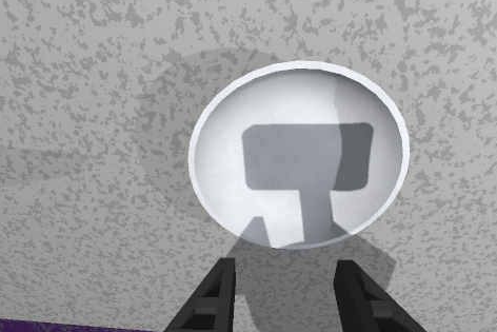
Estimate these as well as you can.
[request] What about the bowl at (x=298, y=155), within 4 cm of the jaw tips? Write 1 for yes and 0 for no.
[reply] 0
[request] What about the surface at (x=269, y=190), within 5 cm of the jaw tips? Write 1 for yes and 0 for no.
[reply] 0
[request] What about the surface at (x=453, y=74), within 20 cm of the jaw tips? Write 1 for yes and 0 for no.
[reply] 1
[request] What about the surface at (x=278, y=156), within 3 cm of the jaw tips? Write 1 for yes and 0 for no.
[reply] 0
